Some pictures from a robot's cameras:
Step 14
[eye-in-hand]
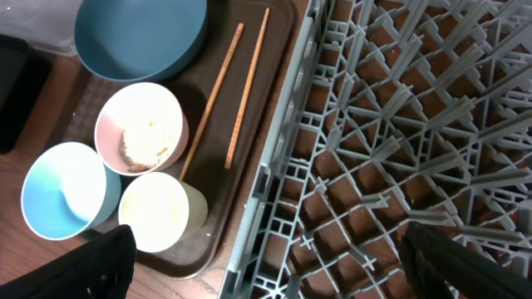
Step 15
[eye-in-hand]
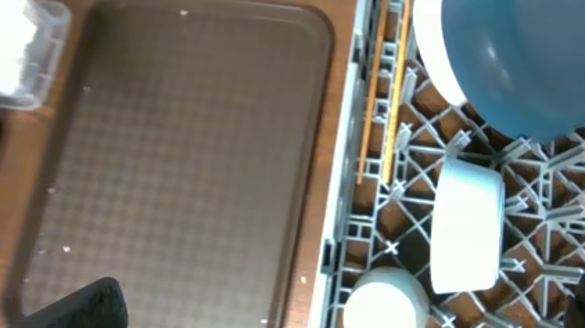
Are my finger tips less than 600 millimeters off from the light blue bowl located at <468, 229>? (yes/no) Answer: yes
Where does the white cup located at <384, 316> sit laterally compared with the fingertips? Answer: right: 35 millimeters
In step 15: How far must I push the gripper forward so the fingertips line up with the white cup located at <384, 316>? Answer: around 201 millimeters
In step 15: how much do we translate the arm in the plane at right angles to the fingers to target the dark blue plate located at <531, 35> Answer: right: 156 millimeters and up: 4 millimeters
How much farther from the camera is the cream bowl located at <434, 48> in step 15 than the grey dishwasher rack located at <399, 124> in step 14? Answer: 71 millimeters
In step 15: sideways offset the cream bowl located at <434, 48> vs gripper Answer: right: 81 millimeters
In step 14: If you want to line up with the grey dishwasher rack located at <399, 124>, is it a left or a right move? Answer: right
